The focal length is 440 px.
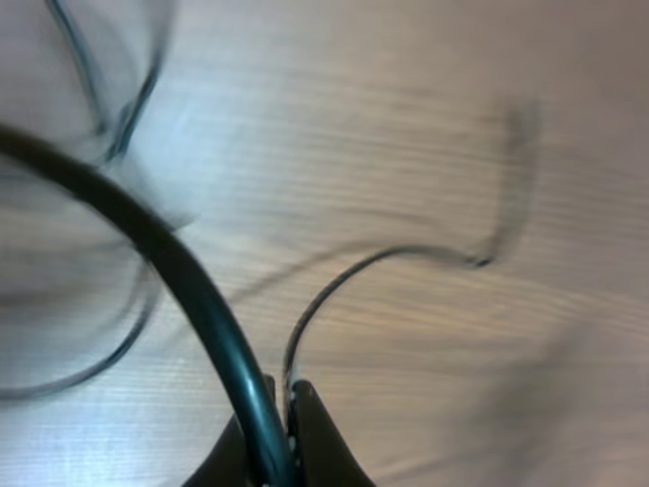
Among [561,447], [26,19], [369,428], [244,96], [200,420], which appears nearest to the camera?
[26,19]

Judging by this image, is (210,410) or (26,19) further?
(210,410)

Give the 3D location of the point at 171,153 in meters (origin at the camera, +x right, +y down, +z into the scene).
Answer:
(-0.084, -0.049, 0.235)

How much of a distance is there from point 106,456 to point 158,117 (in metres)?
0.20

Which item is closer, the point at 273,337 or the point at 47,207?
the point at 47,207

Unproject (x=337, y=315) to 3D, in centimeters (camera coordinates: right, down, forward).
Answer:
(0.8, 5.1, 31.0)

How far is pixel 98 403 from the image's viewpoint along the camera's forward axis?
24.1cm

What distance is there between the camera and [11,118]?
0.642 ft

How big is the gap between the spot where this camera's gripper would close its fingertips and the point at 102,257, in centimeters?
17.5

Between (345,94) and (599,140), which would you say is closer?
(345,94)

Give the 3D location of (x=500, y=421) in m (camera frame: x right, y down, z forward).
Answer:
(0.165, 0.167, 0.425)

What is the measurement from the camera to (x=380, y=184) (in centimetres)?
30.6

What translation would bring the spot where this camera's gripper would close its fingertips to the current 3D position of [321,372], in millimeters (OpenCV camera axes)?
(6, 58, 218)

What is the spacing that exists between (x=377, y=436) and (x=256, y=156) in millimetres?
240

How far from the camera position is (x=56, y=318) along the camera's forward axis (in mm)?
222

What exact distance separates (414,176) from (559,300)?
0.716 ft

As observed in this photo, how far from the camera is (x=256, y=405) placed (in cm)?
7.4

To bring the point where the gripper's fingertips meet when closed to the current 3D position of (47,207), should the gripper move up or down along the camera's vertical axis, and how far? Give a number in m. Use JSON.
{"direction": "up", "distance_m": 0.052}

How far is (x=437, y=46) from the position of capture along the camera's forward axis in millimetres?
306

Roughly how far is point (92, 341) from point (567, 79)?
403 millimetres

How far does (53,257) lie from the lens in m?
0.22

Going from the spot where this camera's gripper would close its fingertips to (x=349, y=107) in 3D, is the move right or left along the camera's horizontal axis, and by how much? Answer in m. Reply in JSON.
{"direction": "right", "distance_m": 0.024}

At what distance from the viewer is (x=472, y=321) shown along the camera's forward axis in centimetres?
37.8

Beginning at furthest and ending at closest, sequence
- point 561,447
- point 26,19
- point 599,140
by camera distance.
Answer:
1. point 561,447
2. point 599,140
3. point 26,19

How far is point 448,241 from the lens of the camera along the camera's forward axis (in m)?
0.35

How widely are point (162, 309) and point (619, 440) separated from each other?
1.854 feet

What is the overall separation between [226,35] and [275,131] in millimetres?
58
